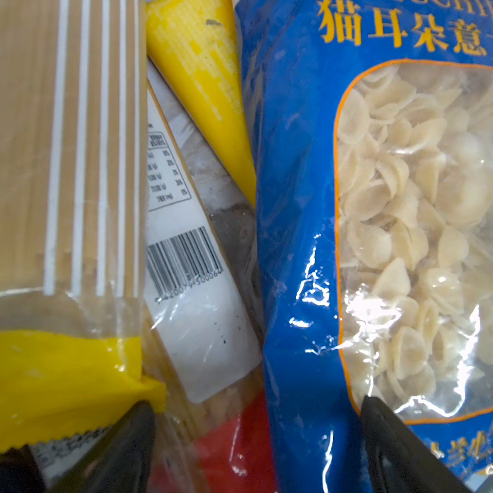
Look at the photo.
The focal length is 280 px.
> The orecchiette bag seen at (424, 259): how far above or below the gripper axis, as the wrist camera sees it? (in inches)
up: 1.6 in
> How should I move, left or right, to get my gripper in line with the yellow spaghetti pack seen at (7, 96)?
left
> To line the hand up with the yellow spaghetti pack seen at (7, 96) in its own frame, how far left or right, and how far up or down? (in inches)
left: 2.6 in; up: 3.6 in
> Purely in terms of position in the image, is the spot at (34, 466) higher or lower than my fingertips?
lower
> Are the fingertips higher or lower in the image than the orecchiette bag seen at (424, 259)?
lower
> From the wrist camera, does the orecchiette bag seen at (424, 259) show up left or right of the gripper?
right
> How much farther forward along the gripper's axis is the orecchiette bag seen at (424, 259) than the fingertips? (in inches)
approximately 1.2 in
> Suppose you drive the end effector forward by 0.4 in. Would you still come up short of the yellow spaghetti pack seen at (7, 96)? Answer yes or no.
yes
